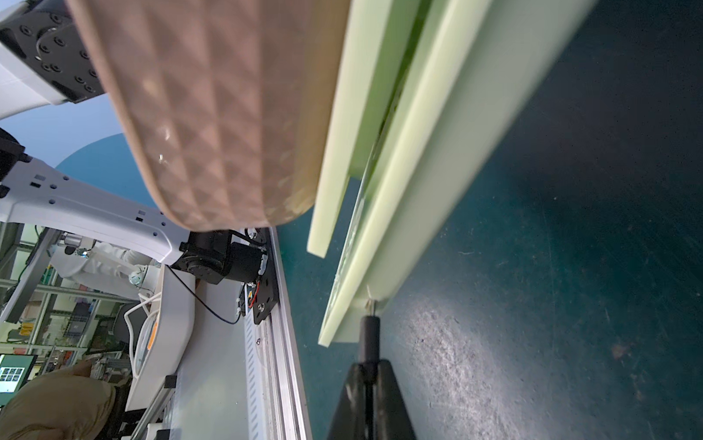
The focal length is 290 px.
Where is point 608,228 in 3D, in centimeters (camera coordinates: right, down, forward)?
(16.0, 0.5, 17.5)

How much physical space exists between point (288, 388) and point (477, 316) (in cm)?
28.4

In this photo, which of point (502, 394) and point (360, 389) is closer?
point (360, 389)

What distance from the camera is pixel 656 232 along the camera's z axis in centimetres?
15.7

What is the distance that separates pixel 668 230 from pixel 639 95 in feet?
0.29

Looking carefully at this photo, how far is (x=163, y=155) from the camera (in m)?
0.07

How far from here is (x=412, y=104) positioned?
0.05 m

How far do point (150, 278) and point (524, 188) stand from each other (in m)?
1.52

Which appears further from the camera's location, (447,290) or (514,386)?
(447,290)

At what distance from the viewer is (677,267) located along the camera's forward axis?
0.15 meters

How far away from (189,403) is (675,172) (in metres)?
0.84

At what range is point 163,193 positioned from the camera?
0.245 ft

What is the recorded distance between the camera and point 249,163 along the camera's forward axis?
0.222 ft

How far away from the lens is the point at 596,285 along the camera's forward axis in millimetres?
171

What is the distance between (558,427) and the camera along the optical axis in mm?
166

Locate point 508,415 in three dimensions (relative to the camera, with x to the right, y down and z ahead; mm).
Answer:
(103, 119, 187)

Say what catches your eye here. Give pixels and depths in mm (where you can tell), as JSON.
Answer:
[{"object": "dish", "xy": [216, 86], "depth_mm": 54}, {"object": "scale", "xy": [420, 153]}, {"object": "thin black charging plug", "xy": [368, 338], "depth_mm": 94}]

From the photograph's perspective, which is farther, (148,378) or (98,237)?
(148,378)
